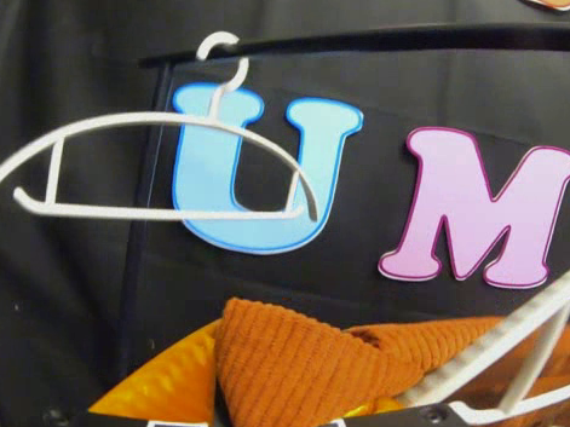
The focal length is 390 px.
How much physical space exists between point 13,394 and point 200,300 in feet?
2.140

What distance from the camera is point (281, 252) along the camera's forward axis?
64.8 cm

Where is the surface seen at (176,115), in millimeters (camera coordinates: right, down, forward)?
(-89, -89, 295)

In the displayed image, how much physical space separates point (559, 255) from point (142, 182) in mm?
708

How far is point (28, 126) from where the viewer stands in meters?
0.640

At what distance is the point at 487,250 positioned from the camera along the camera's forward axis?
0.606 metres

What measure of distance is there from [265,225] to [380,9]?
47.7 centimetres

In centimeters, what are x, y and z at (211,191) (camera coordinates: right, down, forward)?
(-12.5, -4.0, 64.8)

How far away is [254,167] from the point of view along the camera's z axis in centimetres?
64.2

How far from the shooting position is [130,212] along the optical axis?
29.0 centimetres

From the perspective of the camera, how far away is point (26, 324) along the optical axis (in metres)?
0.720

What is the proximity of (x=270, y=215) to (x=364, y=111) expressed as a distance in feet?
0.818

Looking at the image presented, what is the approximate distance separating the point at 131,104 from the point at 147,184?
1.007 feet

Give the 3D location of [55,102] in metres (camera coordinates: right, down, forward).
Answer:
(-0.453, -0.233, 0.632)

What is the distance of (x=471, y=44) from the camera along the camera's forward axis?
18.5 centimetres

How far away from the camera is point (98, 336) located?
72.7 cm

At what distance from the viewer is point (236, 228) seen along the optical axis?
64.8 centimetres

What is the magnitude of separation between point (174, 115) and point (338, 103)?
380 mm

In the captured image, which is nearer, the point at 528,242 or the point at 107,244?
the point at 528,242

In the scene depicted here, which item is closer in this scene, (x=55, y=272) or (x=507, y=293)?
(x=507, y=293)

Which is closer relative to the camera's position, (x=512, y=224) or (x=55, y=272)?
(x=512, y=224)
